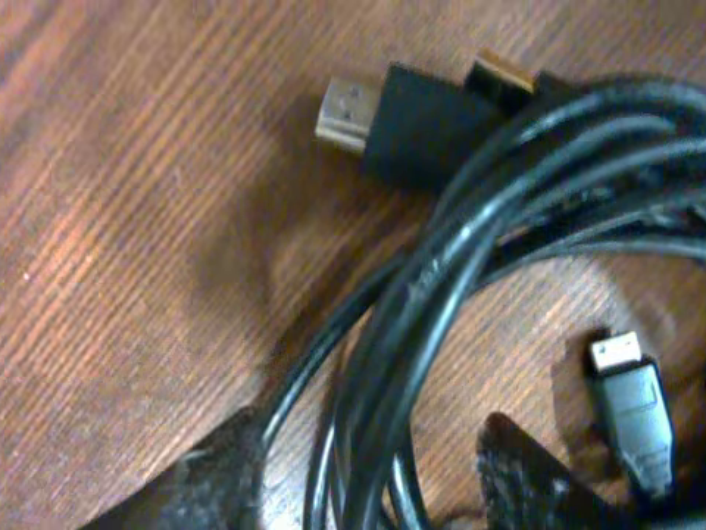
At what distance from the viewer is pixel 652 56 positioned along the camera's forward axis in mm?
100

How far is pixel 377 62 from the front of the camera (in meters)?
0.102

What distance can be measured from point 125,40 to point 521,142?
83mm

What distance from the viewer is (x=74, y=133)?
10.6cm

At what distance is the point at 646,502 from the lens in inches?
4.32

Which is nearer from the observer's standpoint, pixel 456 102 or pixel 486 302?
pixel 456 102

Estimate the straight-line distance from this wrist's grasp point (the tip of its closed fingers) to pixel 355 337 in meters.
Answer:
0.024

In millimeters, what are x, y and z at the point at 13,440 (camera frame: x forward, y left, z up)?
(119, 81, -42)

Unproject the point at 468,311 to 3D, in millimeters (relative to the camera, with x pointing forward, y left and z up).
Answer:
(112, -27, -11)

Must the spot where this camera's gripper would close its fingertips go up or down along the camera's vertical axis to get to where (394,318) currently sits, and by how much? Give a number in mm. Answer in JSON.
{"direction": "up", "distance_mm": 25}

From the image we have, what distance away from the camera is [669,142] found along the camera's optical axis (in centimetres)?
7.2

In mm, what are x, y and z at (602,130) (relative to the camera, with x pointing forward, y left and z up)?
(74, -40, 22)

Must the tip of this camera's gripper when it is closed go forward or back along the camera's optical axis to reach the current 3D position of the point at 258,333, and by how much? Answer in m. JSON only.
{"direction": "forward", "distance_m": 0.018}

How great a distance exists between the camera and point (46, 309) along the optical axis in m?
0.113

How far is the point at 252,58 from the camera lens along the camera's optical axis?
0.102 m

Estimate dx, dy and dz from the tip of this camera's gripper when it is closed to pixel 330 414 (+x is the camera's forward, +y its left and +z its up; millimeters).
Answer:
(12, 10, 0)

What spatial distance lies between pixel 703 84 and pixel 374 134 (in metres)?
0.076

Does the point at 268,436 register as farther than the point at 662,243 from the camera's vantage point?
Yes

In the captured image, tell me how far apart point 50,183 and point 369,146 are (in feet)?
0.232

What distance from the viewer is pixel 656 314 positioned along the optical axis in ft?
0.364

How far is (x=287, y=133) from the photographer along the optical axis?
0.105 metres

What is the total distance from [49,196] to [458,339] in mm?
97

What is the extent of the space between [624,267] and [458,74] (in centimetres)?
5.9

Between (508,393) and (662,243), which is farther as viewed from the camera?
(508,393)
